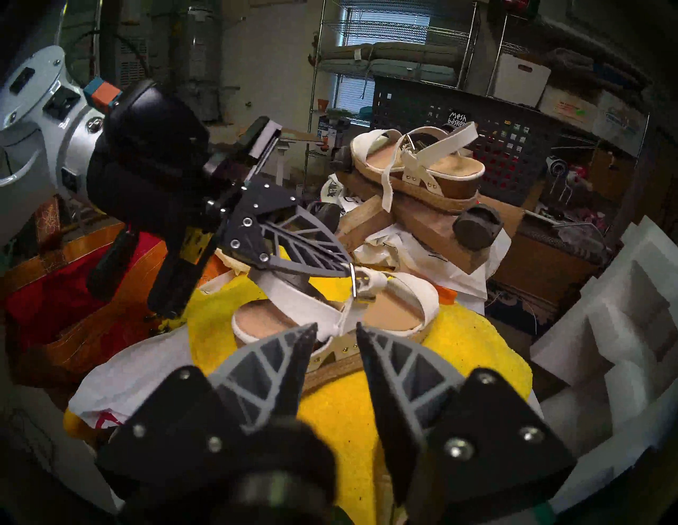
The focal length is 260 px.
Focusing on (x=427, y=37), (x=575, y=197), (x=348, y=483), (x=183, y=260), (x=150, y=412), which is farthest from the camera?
(x=427, y=37)

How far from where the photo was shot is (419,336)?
0.257m

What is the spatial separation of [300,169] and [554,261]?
2.452 meters

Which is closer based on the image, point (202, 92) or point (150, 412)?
point (150, 412)

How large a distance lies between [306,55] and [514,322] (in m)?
2.999

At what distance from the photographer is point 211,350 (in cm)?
21.5

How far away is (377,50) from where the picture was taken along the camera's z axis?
5.876ft

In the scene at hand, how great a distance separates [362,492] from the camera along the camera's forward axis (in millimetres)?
164

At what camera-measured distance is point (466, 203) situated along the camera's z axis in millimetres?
320

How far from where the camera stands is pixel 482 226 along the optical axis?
0.846ft

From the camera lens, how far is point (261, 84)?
2.767 m

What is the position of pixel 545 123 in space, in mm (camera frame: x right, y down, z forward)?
(472, -298, 489)

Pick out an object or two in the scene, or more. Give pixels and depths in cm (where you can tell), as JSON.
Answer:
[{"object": "yellow towel", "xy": [340, 410], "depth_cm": 20.0}, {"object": "shoe", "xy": [330, 315], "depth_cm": 16.9}, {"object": "metal buckle", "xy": [355, 285]}, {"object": "wooden dolly", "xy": [426, 228], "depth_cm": 34.5}]

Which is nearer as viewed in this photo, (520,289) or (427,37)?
(520,289)

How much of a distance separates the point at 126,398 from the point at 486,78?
255.5 cm

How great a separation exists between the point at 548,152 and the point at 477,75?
1.836m

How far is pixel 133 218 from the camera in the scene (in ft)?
0.449

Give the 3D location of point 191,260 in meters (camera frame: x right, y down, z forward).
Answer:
(-0.085, 0.003, 0.145)
